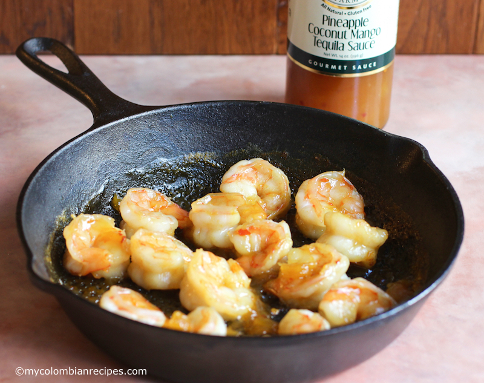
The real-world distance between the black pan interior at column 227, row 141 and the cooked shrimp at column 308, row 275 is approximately 12.8 cm.
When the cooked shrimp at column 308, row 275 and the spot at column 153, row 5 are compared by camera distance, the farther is the spot at column 153, row 5.
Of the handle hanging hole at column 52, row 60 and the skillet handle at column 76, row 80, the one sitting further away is the handle hanging hole.
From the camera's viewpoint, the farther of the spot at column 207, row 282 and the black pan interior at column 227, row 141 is the black pan interior at column 227, row 141.
